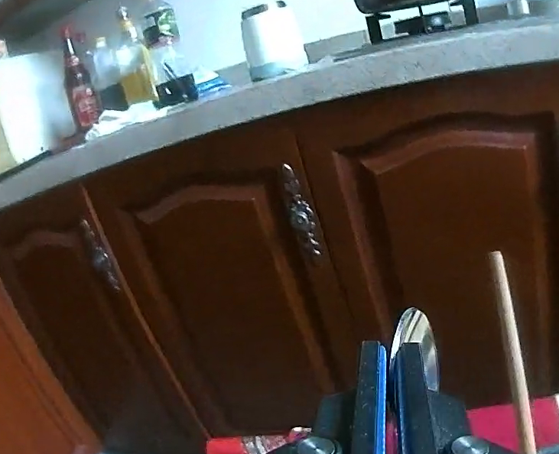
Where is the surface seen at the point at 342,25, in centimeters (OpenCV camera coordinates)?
(13.8, -49.9, 108.8)

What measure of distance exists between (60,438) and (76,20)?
1166mm

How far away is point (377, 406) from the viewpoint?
0.294ft

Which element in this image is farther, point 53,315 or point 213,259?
point 53,315

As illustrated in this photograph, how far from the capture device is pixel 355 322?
2.472 feet

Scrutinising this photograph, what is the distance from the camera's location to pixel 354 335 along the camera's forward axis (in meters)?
0.764

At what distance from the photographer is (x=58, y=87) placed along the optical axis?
1.204 m

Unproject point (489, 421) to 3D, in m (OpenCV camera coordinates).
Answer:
(0.139, 0.135, 0.280)

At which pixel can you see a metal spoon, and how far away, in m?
[414,326], 0.128 m

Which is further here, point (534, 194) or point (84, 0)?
point (84, 0)

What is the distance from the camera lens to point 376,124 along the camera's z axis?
61.1 cm

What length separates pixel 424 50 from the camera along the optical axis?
53.7 centimetres

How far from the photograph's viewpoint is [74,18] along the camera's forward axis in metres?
1.262

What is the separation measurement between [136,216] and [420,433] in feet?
2.487

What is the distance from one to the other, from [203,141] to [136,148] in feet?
0.379

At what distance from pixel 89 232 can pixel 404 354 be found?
2.634 ft

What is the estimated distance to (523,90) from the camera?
53.3cm

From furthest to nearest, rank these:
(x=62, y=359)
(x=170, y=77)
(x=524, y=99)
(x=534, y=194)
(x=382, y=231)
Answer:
(x=62, y=359) > (x=170, y=77) > (x=382, y=231) > (x=534, y=194) > (x=524, y=99)
